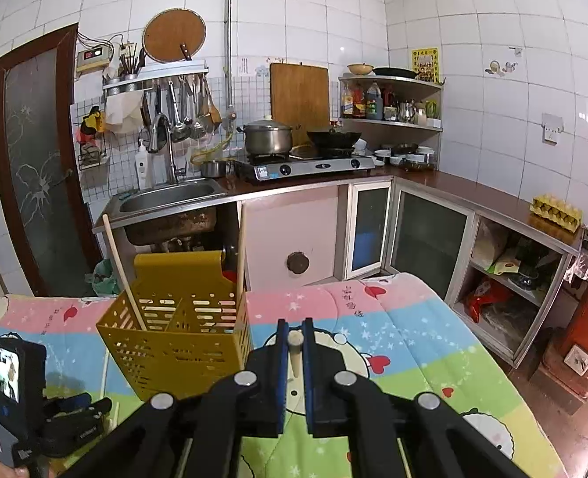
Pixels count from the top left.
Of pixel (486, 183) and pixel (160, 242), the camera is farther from pixel (486, 183).
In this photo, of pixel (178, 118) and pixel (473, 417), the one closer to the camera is pixel (473, 417).
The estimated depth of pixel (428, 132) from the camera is 1.7 m.
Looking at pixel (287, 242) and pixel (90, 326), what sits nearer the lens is pixel (90, 326).
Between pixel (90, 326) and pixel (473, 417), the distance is 0.6 m.
